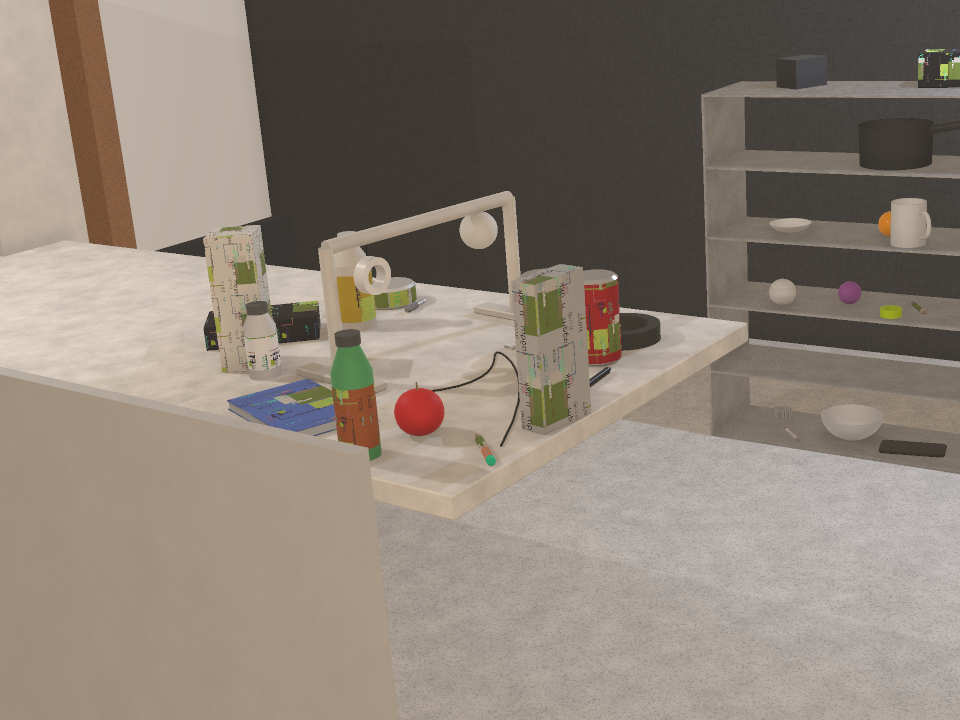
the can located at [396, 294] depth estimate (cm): 222
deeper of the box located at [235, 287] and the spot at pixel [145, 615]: box located at [235, 287]
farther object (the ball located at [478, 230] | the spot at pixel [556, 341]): ball located at [478, 230]
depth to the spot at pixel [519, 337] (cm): 162
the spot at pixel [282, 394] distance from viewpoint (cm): 182
